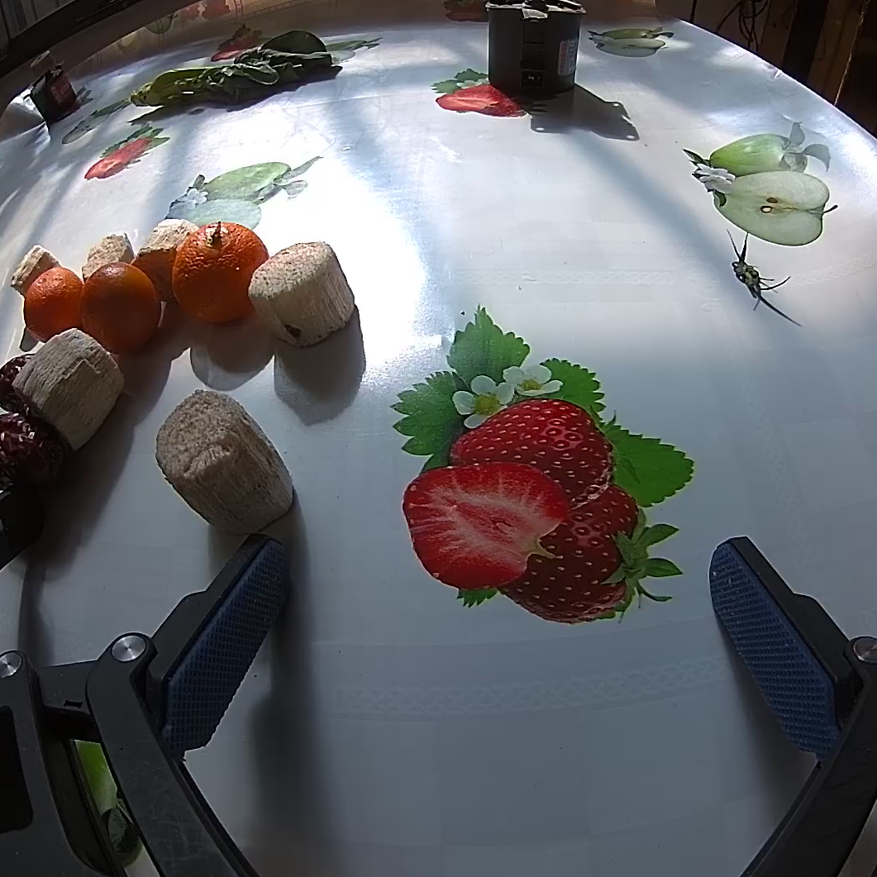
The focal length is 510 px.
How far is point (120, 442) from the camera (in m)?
0.128
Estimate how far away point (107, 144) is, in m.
0.281
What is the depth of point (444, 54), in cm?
33.1
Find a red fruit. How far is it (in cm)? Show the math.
Pixel: (476, 521)
Edge pixels: (410, 531), (562, 521)
Size in pixels = √((562 − 410)² + (531 − 521)²) = 152 px
Actual size ≈ 3.6 cm
Depth = focal length × actual size ÷ size in pixels = 510 × 3.6 ÷ 152 = 12.1 cm
